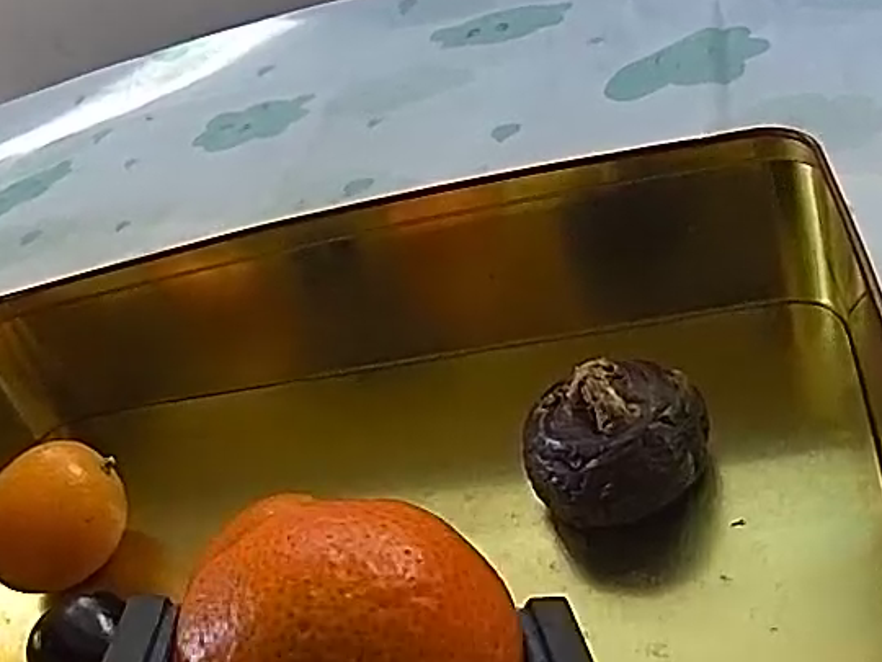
The width across the dark round fruit near (619, 432) works out to 1.4 inches.
The big orange near (348, 661) lies at roughly 3.9 inches from the camera.
Taking depth into account, the smaller orange fruit near (48, 522) and the dark round fruit near (619, 432) are 5.2 inches apart.
